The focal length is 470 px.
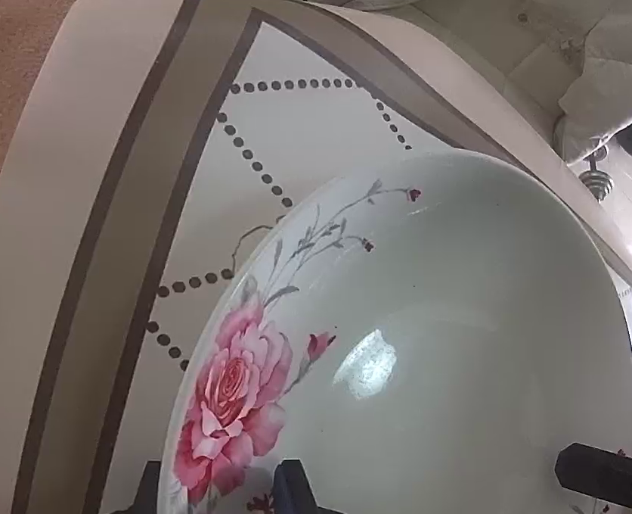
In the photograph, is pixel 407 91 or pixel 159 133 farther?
pixel 407 91

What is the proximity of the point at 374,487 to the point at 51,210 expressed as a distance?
13.2 centimetres

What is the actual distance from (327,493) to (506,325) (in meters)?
0.096

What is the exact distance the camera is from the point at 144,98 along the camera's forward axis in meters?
0.127

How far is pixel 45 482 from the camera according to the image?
99mm

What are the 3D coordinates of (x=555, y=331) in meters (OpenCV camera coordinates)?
(0.103, 0.026, 0.178)

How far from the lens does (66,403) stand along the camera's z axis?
0.107m

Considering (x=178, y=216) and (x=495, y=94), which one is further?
(x=495, y=94)

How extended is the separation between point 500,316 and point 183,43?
147 millimetres

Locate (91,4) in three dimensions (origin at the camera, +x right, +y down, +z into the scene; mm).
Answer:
(-61, -81, 115)

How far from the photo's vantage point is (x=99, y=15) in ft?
0.381

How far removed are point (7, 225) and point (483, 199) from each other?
0.148 m

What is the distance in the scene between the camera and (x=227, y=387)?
0.342 ft

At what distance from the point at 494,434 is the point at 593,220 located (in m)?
0.150

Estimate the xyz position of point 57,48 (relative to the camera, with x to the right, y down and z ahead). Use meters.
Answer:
(-0.071, -0.066, 0.113)

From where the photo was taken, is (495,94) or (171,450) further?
(495,94)

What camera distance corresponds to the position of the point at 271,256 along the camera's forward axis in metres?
0.106

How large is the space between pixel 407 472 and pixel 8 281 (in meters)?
0.140

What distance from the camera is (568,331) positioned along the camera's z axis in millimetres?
177

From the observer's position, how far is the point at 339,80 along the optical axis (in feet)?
0.530

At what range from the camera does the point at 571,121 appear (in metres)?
0.695

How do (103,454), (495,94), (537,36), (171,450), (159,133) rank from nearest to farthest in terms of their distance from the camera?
(171,450) → (103,454) → (159,133) → (495,94) → (537,36)

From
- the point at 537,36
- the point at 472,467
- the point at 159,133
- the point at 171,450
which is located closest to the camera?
the point at 171,450
